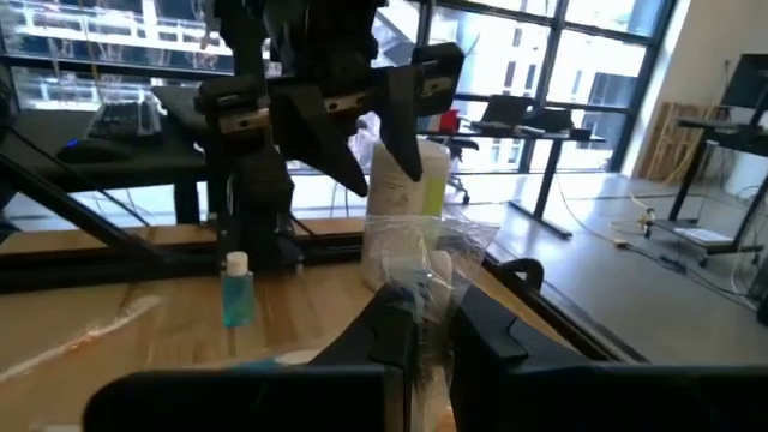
1. position of the small blue bottle wrt camera, x forward, y right, z down, units cm?
45.9, -18.1, 10.1
